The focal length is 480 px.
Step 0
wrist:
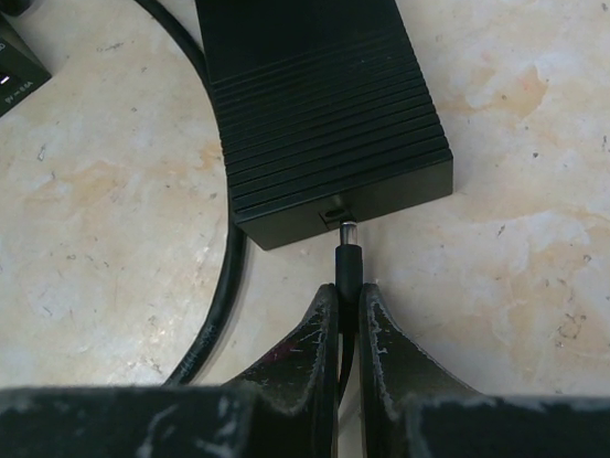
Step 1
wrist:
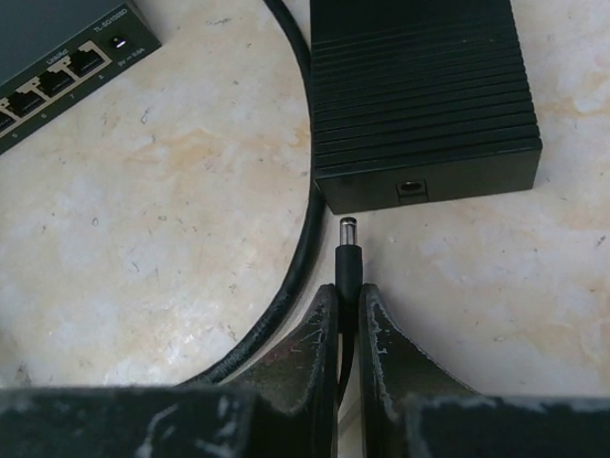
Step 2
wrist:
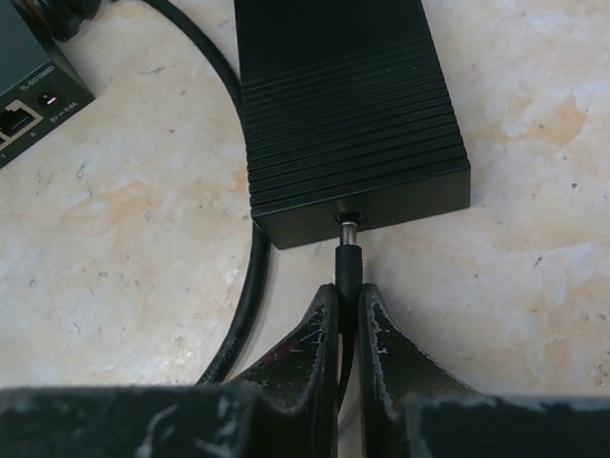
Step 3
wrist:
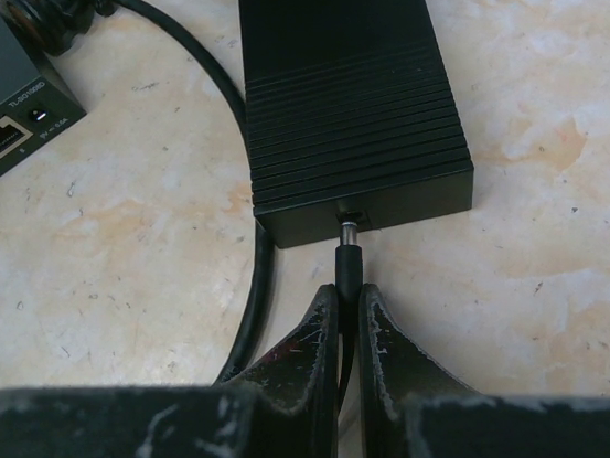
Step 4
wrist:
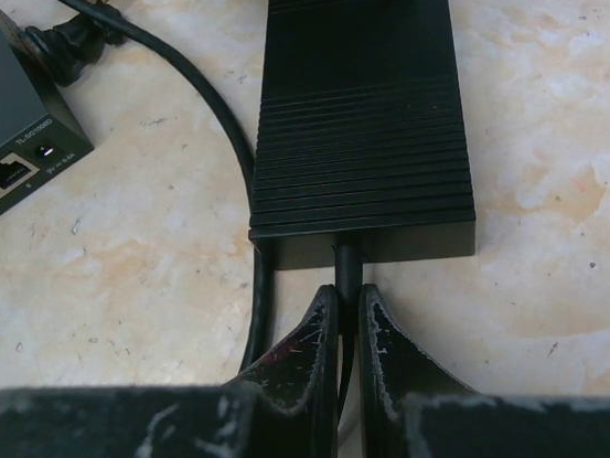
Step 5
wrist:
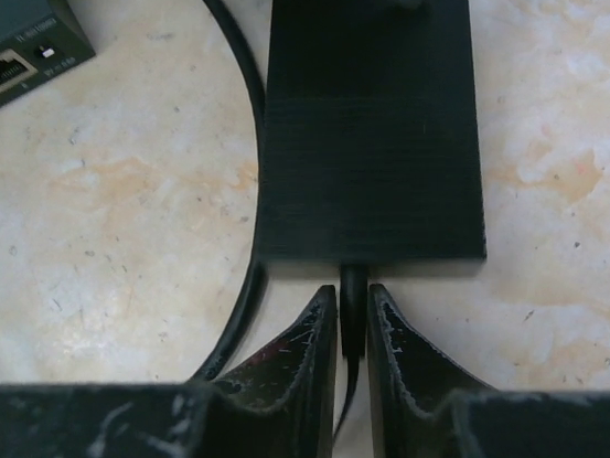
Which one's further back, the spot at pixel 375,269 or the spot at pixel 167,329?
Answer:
spot at pixel 167,329
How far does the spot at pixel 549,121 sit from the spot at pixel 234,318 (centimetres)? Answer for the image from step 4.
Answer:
12.8
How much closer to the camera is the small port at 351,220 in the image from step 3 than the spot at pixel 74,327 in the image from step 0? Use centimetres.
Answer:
2.4
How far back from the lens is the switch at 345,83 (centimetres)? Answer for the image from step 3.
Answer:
15.4
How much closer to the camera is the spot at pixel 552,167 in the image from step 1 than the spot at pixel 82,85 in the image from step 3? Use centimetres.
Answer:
7.3
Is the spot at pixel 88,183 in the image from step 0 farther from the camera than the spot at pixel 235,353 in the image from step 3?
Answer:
yes
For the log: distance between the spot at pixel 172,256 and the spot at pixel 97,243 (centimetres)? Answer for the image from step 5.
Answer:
2.9
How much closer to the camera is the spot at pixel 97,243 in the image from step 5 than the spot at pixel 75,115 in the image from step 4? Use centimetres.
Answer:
4.2
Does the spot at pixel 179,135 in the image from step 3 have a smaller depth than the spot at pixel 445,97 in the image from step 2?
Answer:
no
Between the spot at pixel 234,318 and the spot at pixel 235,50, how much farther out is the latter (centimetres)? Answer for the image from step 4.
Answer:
4.8
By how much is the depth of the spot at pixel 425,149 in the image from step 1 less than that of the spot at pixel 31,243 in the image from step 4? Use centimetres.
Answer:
6.5
